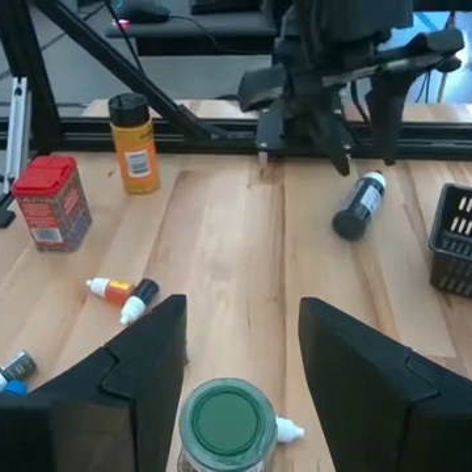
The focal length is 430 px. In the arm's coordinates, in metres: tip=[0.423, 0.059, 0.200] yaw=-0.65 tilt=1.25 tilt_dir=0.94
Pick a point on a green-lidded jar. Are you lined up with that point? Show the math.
Green-lidded jar: pixel (228, 422)
Going straight down, the gripper lands: below the picture
Error right in the picture ~ -0.008 m
Error up in the picture ~ 0.024 m
Picture right, in the arm's axes = (cos(yaw), sin(yaw)) = (cos(-0.65), sin(-0.65)) = (0.796, -0.605)
Picture up, in the arm's axes = (-sin(yaw), cos(yaw)) = (0.605, 0.796)
Move = error right * picture right + error up * picture up = -0.008 * (0.796, -0.605) + 0.024 * (0.605, 0.796) = (0.008, 0.024) m
Goal = tip + move = (0.423, 0.059) + (0.008, 0.024) = (0.431, 0.083) m
Length of the move = sqrt(0.008**2 + 0.024**2) = 0.025 m
Lined up (within 0.02 m)? 0.025 >= 0.02, so no
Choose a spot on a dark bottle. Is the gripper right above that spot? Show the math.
Dark bottle: pixel (361, 207)
Going straight down, the gripper lands: below the picture
Error right in the picture ~ 0.134 m
Error up in the picture ~ 0.291 m
Picture right, in the arm's axes = (cos(yaw), sin(yaw)) = (cos(-0.65), sin(-0.65)) = (0.796, -0.605)
Picture up, in the arm's axes = (-sin(yaw), cos(yaw)) = (0.605, 0.796)
Move = error right * picture right + error up * picture up = 0.134 * (0.796, -0.605) + 0.291 * (0.605, 0.796) = (0.283, 0.151) m
Goal = tip + move = (0.423, 0.059) + (0.283, 0.151) = (0.706, 0.210) m
Length of the move = sqrt(0.283**2 + 0.151**2) = 0.321 m
Lined up (within 0.02 m)? 0.321 >= 0.02, so no
